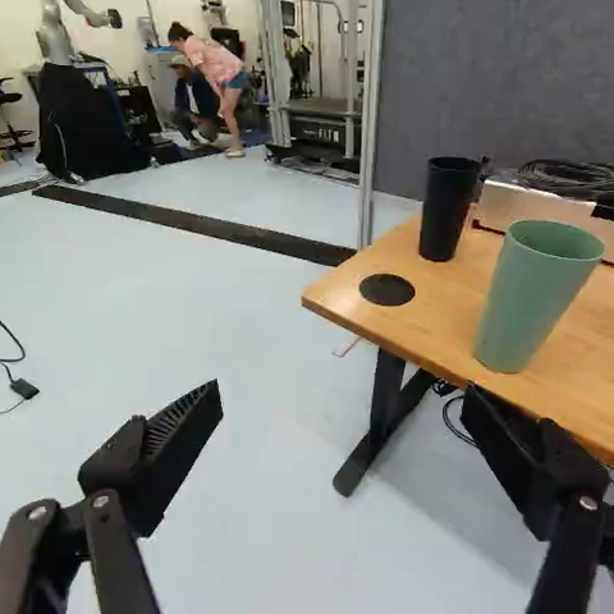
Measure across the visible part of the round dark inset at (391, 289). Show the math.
True span ≈ 9.0 cm
Edge pixels: (360, 289), (413, 289)
Apparent span = 413 − 360 = 53 px
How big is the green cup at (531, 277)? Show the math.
True span ≈ 17.7 cm
Edge pixels: (479, 360), (566, 224)
Apparent span = √((566 − 479)² + (360 − 224)²) = 161 px
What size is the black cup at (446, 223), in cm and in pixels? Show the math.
True span ≈ 17.6 cm
Edge pixels: (442, 260), (456, 158)
Apparent span = √((456 − 442)² + (260 − 158)²) = 103 px
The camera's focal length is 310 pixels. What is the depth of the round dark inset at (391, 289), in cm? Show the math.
Depth = focal length × true span / apparent span = 310 × 9.0 / 53 = 52.6 cm
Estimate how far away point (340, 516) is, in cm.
85.7
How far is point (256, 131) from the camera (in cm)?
451.2
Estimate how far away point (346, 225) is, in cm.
235.1
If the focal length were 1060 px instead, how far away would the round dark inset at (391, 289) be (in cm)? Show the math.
Depth = focal length × true span / apparent span = 1060 × 9.0 / 53 = 180.0 cm
